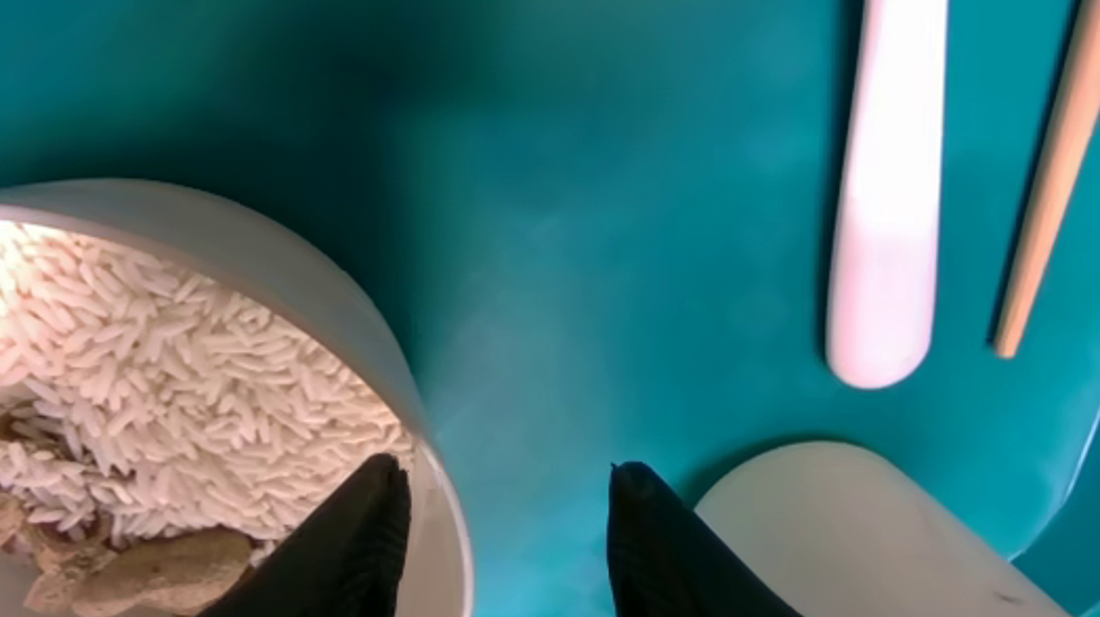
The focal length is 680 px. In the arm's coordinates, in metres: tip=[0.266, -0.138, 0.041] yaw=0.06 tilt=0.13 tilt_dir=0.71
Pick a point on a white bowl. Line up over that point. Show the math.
White bowl: pixel (179, 223)
Spot straight below the gripper: (482, 332)
Error right in the image: about -0.046 m
Error up in the image: about 0.032 m
Image right, in the arm's axes = (cos(yaw), sin(yaw)) = (cos(0.06), sin(0.06)) = (0.998, 0.060)
Image up, in the arm's axes = (-sin(yaw), cos(yaw)) = (-0.060, 0.998)
Move = error right * image right + error up * image up = -0.046 * (0.998, 0.060) + 0.032 * (-0.060, 0.998) = (-0.048, 0.029) m
New position = tip + move = (0.266, -0.138) + (-0.048, 0.029) = (0.218, -0.109) m
Length of the move = sqrt((-0.048)^2 + 0.029^2) = 0.056 m
Already lined up (within 0.02 m)? 0.056 >= 0.02, so no
